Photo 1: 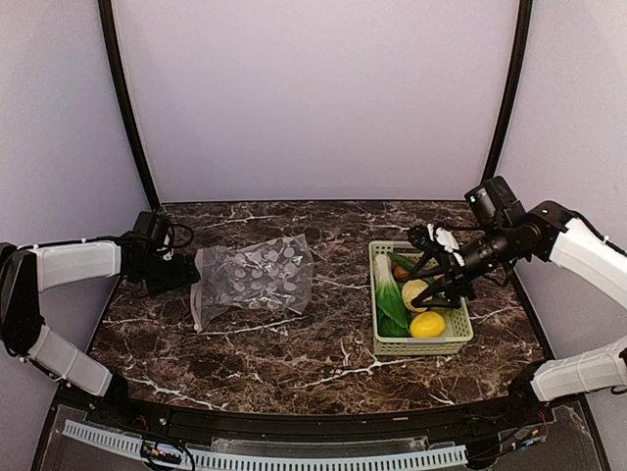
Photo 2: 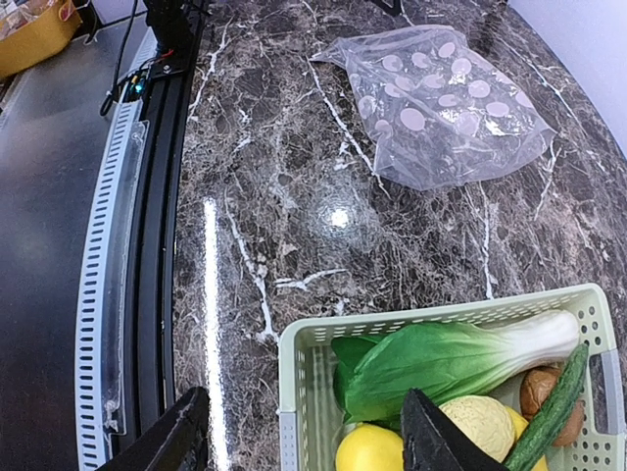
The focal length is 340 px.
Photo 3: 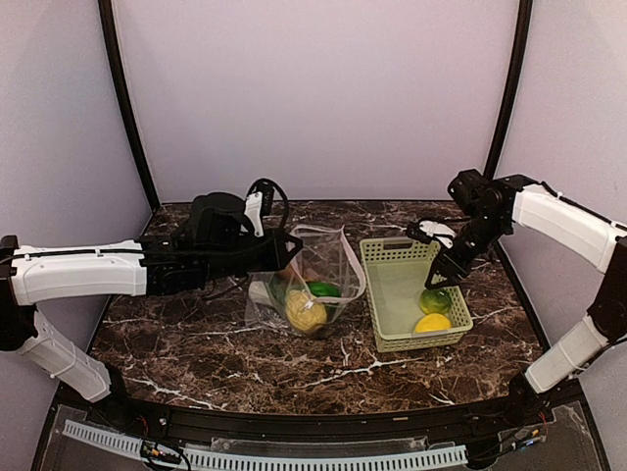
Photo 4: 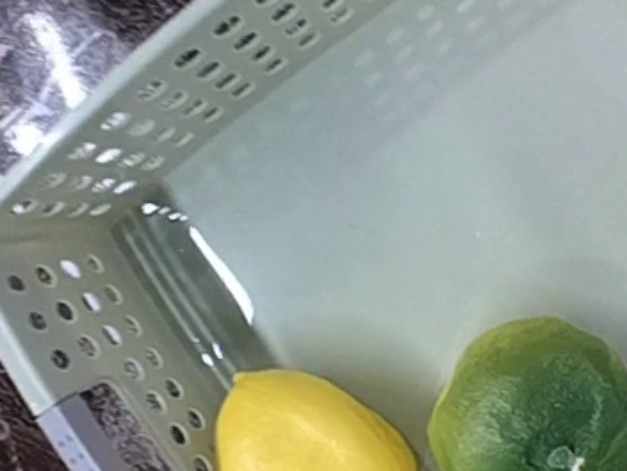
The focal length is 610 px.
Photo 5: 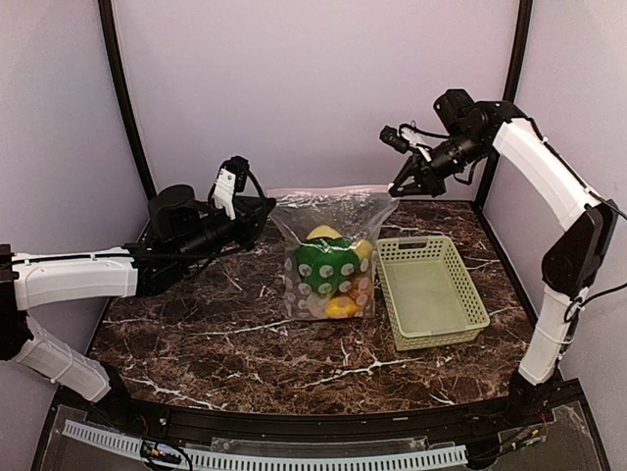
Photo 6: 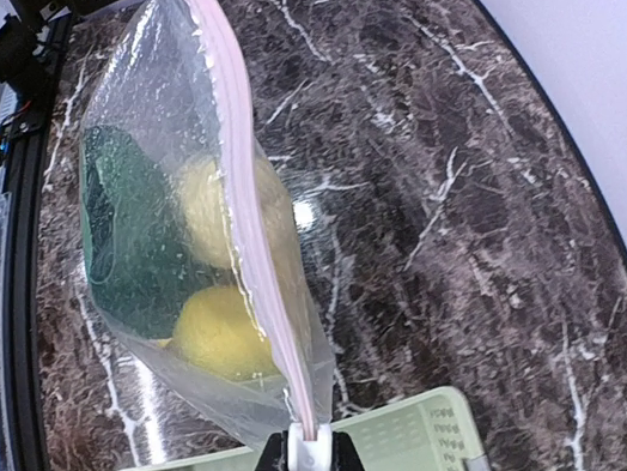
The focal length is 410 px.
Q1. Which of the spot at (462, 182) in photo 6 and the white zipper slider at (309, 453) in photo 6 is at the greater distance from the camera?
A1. spot at (462, 182) in photo 6

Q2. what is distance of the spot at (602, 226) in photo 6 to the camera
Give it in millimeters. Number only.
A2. 423

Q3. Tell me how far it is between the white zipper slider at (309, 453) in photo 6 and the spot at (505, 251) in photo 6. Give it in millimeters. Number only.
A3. 397

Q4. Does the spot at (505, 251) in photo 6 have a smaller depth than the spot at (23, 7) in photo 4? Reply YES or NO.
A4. NO

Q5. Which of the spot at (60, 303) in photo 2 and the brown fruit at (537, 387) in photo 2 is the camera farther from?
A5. spot at (60, 303) in photo 2

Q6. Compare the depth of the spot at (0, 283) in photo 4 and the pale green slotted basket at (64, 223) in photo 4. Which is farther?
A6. pale green slotted basket at (64, 223) in photo 4

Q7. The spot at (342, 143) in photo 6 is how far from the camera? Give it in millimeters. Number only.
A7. 474

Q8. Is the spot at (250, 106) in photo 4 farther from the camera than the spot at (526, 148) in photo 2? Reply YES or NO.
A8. NO

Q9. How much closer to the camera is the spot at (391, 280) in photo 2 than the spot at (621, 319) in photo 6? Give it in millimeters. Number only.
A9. 55

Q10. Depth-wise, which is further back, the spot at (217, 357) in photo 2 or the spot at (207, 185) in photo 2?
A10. spot at (207, 185) in photo 2

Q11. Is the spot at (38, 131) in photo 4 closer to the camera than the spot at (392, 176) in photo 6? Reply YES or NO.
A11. YES

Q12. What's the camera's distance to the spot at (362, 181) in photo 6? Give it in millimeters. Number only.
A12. 453

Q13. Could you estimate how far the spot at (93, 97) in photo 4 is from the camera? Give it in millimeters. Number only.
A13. 162

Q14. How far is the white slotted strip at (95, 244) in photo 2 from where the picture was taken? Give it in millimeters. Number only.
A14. 354

